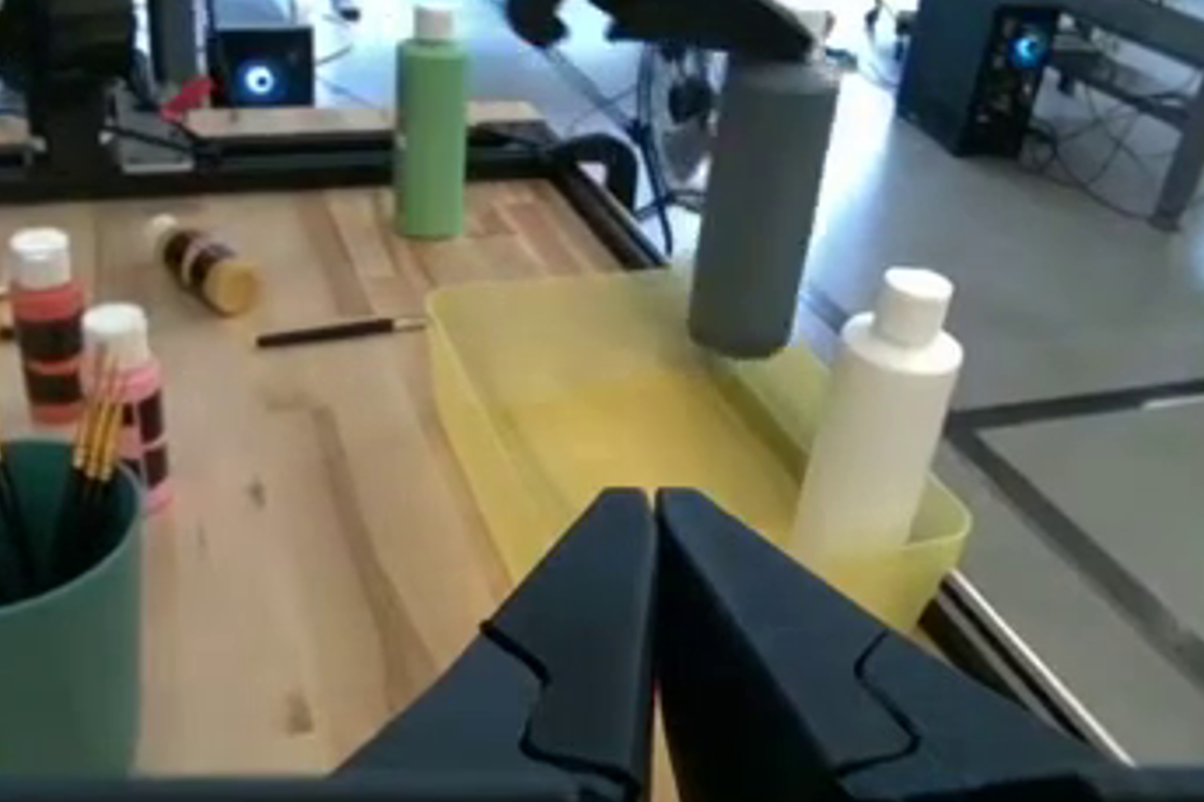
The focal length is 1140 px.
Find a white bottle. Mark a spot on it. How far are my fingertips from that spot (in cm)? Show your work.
Where the fingertips would meet: pixel (677, 545), depth ≈ 10.9 cm
White bottle: pixel (897, 365), depth ≈ 44.8 cm
Ahead = object depth - fingertip depth = 44.8 - 10.9 = 33.9 cm
Right of the fingertips ≈ 11.9 cm
Down from the fingertips ≈ -1.3 cm
Distance = sqrt(ahead^2 + right^2 + down^2) = sqrt(33.9^2 + 11.9^2 + (-1.3)^2) = 36.0 cm
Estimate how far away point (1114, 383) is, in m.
2.422
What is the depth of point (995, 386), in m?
2.368
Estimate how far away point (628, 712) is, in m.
0.065
